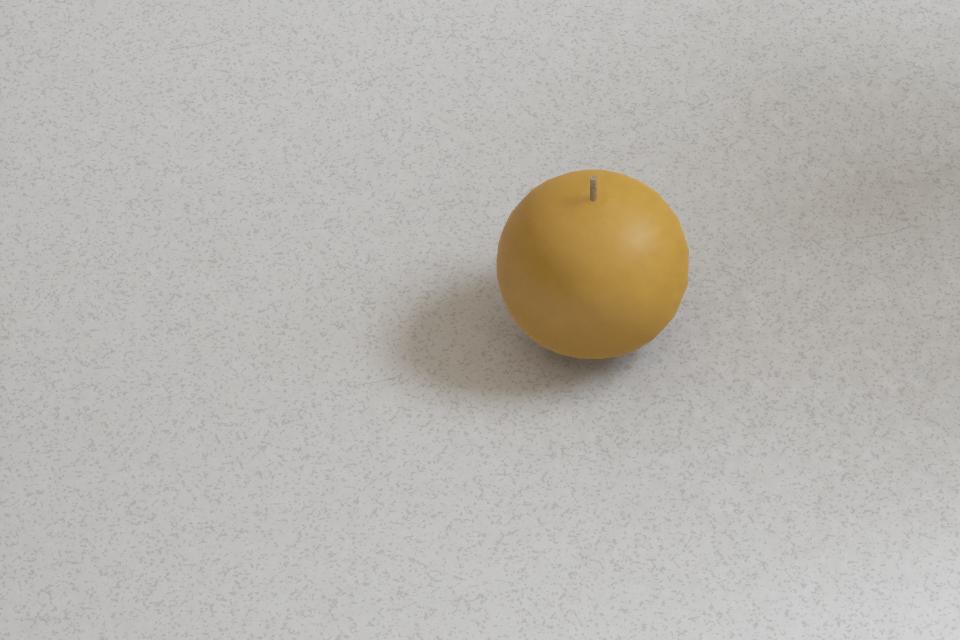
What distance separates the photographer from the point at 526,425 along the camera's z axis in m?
1.27

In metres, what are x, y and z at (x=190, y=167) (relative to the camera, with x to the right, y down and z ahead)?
(-0.112, -0.059, 1.367)

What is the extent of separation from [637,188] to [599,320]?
52mm

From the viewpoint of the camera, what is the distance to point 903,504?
1.24m

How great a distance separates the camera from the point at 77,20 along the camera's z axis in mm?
1432

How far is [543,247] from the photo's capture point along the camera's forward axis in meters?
1.25

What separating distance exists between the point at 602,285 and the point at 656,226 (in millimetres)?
31

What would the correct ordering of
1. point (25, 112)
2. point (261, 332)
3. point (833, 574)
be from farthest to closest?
point (25, 112) → point (261, 332) → point (833, 574)

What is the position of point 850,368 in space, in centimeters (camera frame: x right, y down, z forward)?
(13.5, 1.8, 128.4)

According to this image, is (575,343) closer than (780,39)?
Yes

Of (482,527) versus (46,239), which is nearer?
(482,527)

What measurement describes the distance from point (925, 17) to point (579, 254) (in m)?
0.25

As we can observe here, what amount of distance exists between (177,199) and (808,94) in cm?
25.2

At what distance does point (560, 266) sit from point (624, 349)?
1.67 inches

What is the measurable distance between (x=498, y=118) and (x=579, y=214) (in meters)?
0.14

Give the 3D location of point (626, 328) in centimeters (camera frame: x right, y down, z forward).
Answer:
(5.2, 0.3, 125.5)

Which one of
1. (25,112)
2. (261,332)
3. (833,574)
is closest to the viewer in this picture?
(833,574)

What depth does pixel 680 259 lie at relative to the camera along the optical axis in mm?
1263

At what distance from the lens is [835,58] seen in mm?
1408

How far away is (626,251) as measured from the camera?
124.7 cm

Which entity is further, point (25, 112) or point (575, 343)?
point (25, 112)

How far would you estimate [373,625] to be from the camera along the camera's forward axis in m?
1.20

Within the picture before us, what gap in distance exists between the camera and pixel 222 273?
4.347 feet
